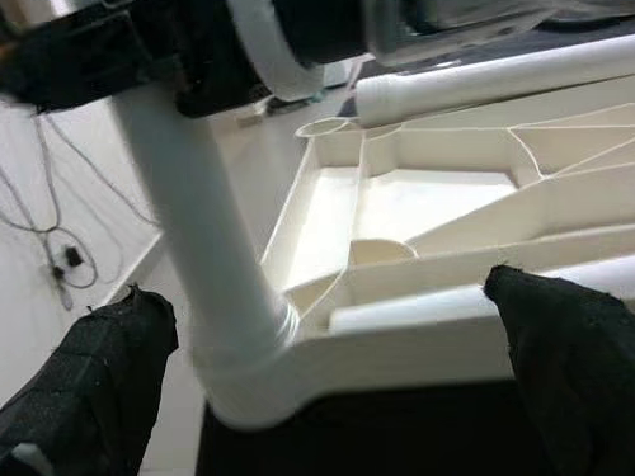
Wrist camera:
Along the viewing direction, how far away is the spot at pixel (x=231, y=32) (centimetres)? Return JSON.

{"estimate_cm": 15.7}

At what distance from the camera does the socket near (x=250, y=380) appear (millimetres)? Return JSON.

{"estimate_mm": 230}

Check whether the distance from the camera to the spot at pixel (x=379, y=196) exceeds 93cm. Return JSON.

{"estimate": false}

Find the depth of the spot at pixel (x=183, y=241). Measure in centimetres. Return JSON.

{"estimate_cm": 20.7}

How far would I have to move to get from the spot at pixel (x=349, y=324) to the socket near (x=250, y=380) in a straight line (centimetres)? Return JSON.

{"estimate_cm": 5.1}

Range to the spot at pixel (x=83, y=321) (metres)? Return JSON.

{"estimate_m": 0.086}

